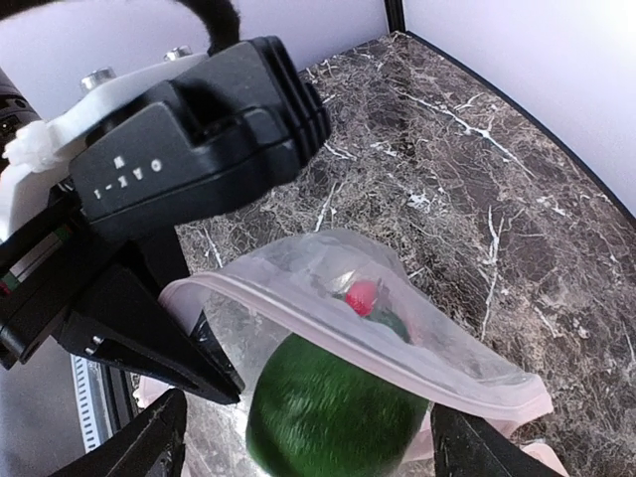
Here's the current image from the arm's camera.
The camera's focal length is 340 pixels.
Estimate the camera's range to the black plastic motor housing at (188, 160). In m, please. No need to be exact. ~0.05 metres
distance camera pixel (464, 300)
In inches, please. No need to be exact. ~14 inches
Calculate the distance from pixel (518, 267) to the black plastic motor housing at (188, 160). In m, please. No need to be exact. ~0.40 metres
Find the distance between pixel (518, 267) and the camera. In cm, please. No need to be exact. ~34 centimetres
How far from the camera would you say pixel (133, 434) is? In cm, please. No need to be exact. ~6 centimetres
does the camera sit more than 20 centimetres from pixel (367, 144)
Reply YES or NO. YES
